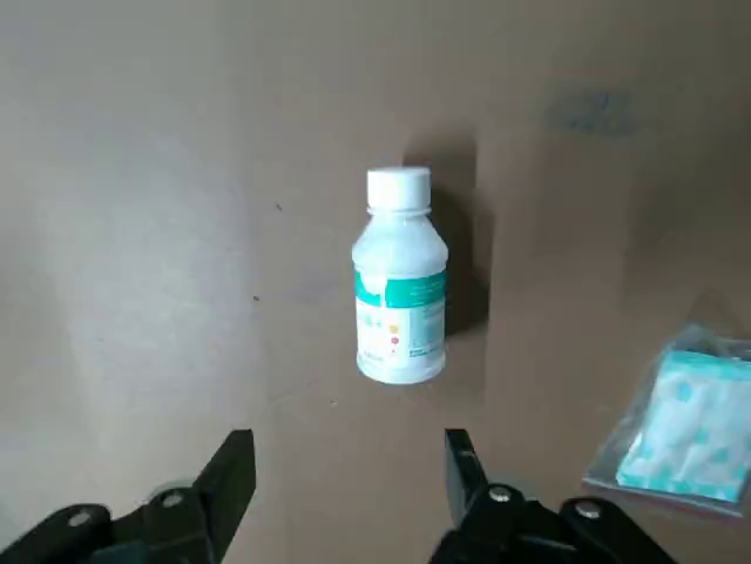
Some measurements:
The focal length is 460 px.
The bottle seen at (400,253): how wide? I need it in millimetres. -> Approximately 42 millimetres.
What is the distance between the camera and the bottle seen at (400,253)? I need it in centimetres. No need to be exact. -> Approximately 20 centimetres.
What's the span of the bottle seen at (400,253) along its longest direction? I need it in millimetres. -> Approximately 101 millimetres.
